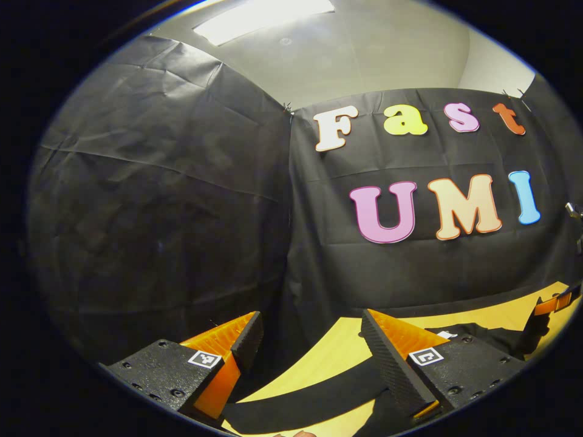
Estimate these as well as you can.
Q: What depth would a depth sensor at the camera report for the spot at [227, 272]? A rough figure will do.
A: Roughly 55 centimeters.
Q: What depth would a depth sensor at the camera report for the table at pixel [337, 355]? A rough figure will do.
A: Roughly 38 centimeters.
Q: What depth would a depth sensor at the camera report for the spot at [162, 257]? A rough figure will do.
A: Roughly 37 centimeters.
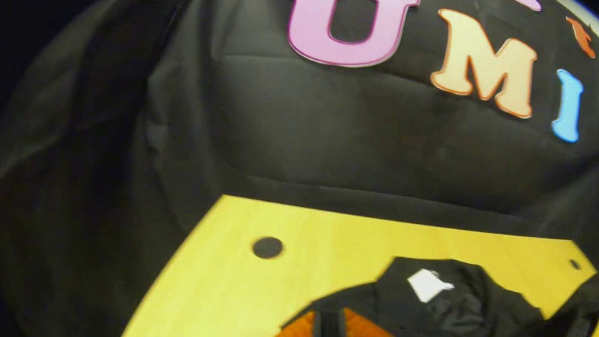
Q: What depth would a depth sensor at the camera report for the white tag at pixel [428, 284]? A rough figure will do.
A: Roughly 24 centimeters.
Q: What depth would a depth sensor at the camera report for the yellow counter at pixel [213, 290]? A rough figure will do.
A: Roughly 25 centimeters.
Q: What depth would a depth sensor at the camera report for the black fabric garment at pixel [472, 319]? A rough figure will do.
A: Roughly 17 centimeters.
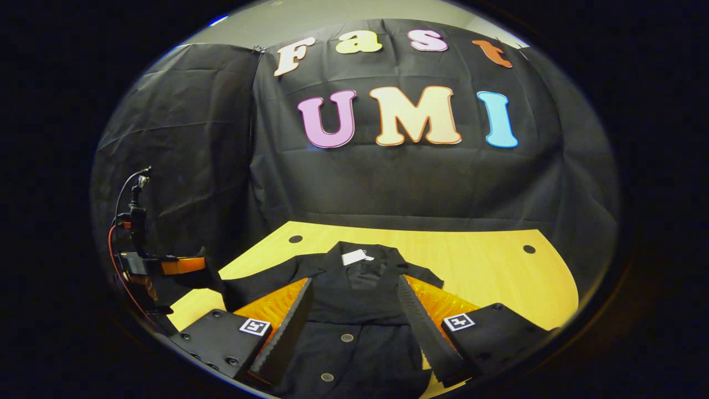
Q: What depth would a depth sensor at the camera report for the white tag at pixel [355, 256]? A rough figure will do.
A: Roughly 51 centimeters.
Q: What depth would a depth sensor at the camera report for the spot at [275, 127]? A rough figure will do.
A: Roughly 83 centimeters.
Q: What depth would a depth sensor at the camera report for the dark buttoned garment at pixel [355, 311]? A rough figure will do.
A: Roughly 30 centimeters.
